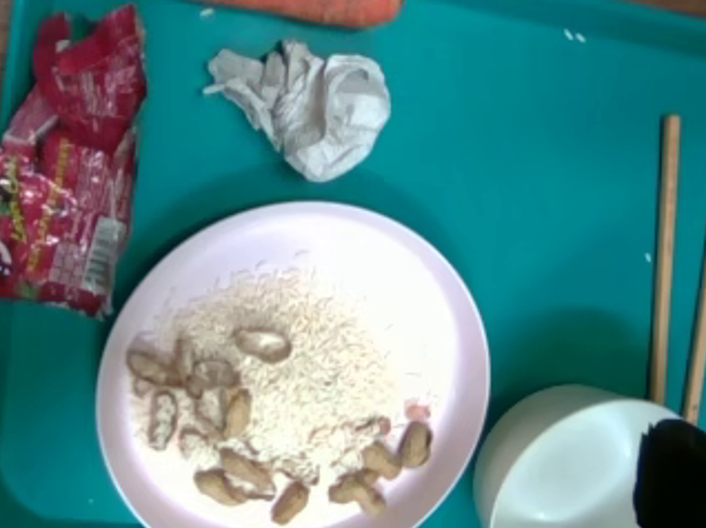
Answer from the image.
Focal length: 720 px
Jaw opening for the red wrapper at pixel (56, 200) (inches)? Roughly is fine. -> 2 inches
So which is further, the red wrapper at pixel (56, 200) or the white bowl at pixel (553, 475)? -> The white bowl
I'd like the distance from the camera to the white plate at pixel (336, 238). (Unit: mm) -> 337 millimeters
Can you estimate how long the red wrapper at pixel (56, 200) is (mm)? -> 114 millimeters
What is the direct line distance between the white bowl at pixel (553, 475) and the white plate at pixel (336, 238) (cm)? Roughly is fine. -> 18 centimeters
